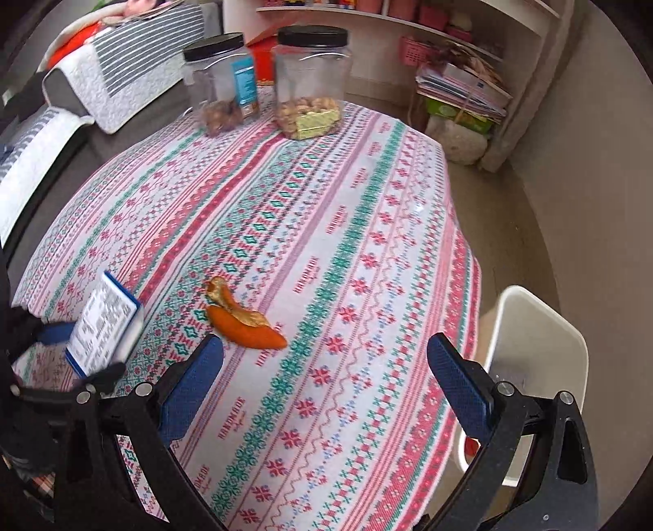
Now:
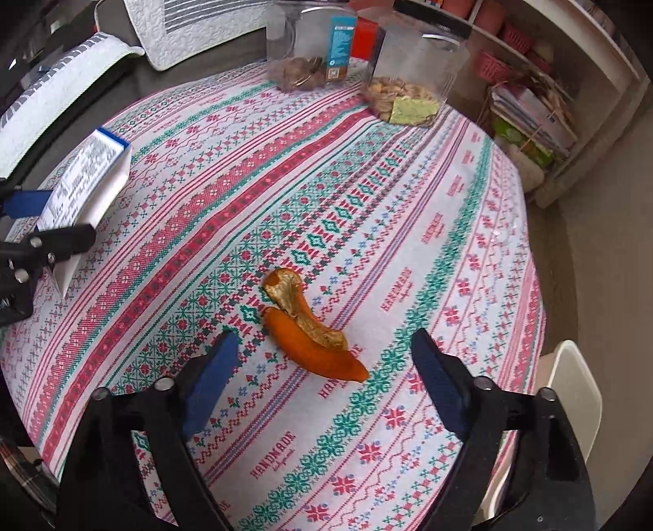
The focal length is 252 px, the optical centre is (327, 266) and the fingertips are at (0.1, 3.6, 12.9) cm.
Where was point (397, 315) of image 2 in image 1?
[308, 294]
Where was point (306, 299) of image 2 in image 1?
[236, 296]
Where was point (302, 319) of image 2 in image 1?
[235, 311]
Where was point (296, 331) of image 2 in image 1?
[232, 320]
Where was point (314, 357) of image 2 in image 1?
[247, 336]
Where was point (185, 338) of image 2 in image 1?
[160, 341]
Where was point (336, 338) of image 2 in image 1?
[260, 319]
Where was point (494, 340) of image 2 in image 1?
[412, 299]
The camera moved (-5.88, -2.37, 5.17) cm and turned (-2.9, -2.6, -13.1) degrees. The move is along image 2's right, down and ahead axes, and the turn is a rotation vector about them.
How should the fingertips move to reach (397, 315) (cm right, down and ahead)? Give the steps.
In image 1: (308, 294)
Lens distortion: small
With the camera's turn undone = (308, 294) rotated by (2.9, 2.6, 13.1) degrees = (315, 277)
Disparity in x = 315 − 397 = -82 px
Pixels from centre = 315 − 327 = -12 px
Depth = (focal length × move right − pixels from centre × move ahead) ÷ disparity = (252 × (-5.88) − (-12) × 5.17) ÷ (-82) = (-1481.76 − (-62.04)) ÷ (-82) = -1419.72 ÷ (-82) = 17.3 cm
Right of the camera ≈ 5.0 cm
Down from the camera ≈ 3.5 cm
From the fingertips = (right, down, depth) − fingertips = (5.0, 3.5, 17.3) − (0.1, 3.6, 12.9) = (4.9, -0.1, 4.4) cm
Between the fingers? no
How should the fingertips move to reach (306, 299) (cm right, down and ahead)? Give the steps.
In image 1: (236, 296)
Lens distortion: too large to triangulate
Depth ≈ 16.4 cm
Right of the camera = (x − centre x) × depth ÷ focal length = (306 − 327) × 16.4 ÷ 252 = -1.4 cm
Down from the camera = (y − centre y) × depth ÷ focal length = (299 − 266) × 16.4 ÷ 252 = 2.1 cm
From the fingertips = (right, down, depth) − fingertips = (-1.4, 2.1, 16.4) − (0.1, 3.6, 12.9) = (-1.5, -1.5, 3.5) cm
Between the fingers? no
